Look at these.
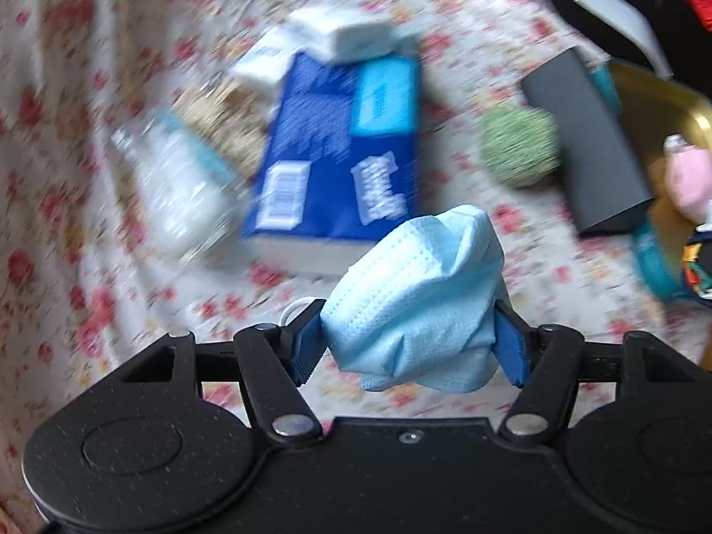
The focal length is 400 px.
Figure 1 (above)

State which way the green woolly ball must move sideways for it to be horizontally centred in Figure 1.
Left
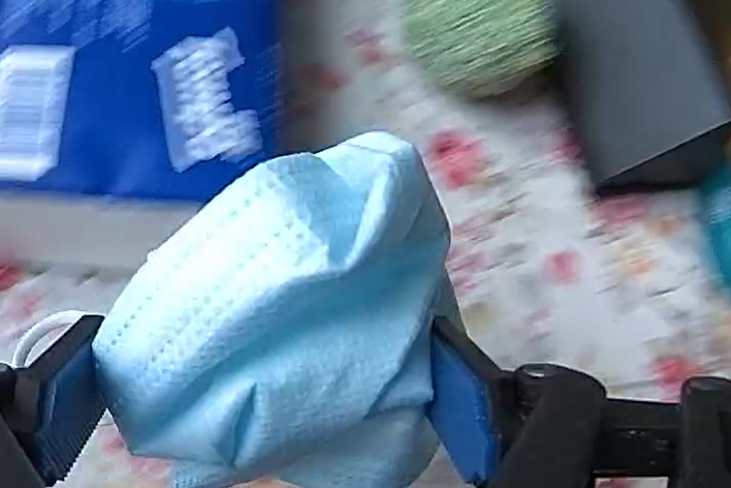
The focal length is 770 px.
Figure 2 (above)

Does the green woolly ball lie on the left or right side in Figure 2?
Right
